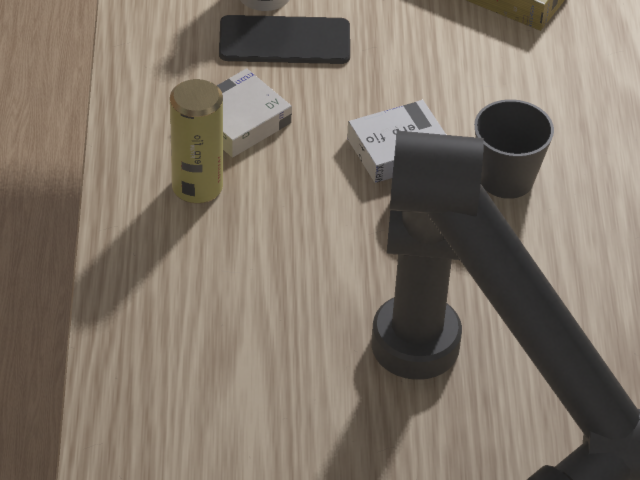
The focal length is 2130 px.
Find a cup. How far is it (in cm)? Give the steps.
Position in the image: (512, 145)
Opposite edges: (475, 134), (542, 161)
Apparent size = √((542 - 475)² + (161 - 134)²) = 72 px
True size ≈ 7.4 cm
Depth = focal length · true size / apparent size = 2130 · 7.4 / 72 = 218.9 cm
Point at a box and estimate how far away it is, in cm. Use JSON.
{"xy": [250, 112], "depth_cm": 224.7}
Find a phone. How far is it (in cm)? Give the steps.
Position in the image: (284, 39)
Opposite edges: (219, 37), (349, 40)
Apparent size = √((349 - 219)² + (40 - 37)²) = 130 px
True size ≈ 14.4 cm
Depth = focal length · true size / apparent size = 2130 · 14.4 / 130 = 235.9 cm
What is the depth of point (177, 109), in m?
2.099
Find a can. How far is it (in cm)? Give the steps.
Position in the image: (196, 140)
Opposite edges: (171, 141), (222, 141)
Apparent size = 222 - 171 = 51 px
True size ≈ 5.1 cm
Depth = focal length · true size / apparent size = 2130 · 5.1 / 51 = 213.0 cm
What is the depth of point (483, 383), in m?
2.048
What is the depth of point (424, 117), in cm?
225.1
